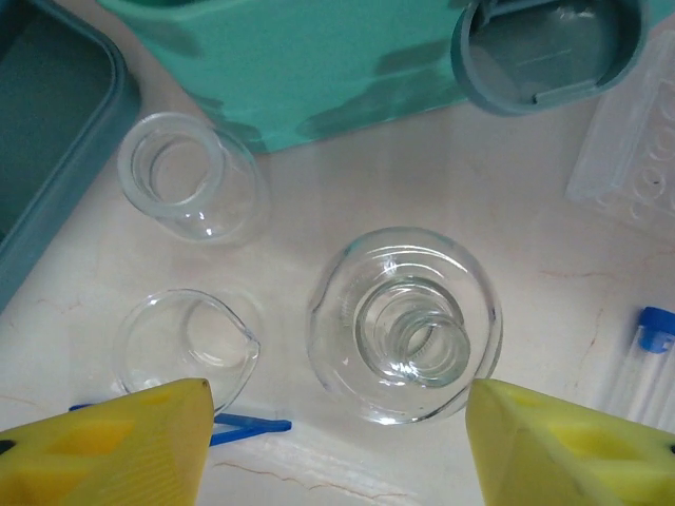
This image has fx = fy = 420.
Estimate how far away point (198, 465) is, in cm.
8.7
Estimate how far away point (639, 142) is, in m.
0.212
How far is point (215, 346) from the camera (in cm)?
20.7
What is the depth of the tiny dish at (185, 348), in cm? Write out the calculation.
Physical size ≈ 7.2 cm
Edge pixels: (118, 331), (256, 363)
Size in pixels = √((256 − 118)² + (363 − 331)²) = 142 px
Depth = focal length × physical size / size in pixels = 420 × 7.2 / 142 = 21.3 cm
